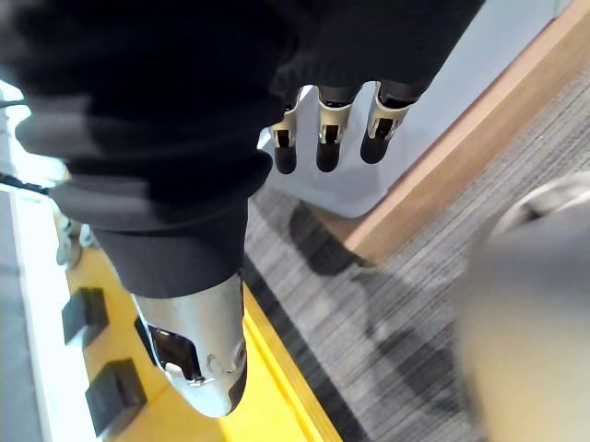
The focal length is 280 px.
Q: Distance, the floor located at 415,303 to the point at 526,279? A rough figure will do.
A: ~45 centimeters
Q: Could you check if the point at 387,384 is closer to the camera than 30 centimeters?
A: no
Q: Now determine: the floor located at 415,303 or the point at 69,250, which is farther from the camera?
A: the point at 69,250
